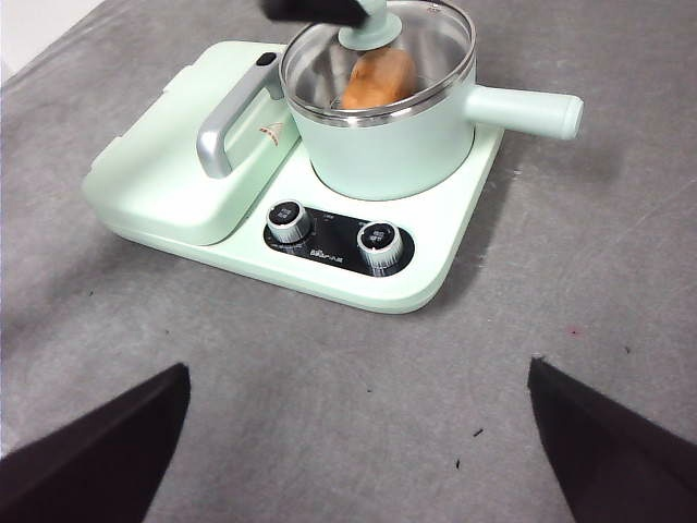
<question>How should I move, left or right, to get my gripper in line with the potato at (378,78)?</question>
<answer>right</answer>
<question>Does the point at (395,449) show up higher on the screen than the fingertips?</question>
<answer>no</answer>
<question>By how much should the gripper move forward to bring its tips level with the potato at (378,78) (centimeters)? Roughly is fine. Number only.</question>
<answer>30</answer>
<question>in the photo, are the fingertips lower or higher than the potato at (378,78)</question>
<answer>lower</answer>
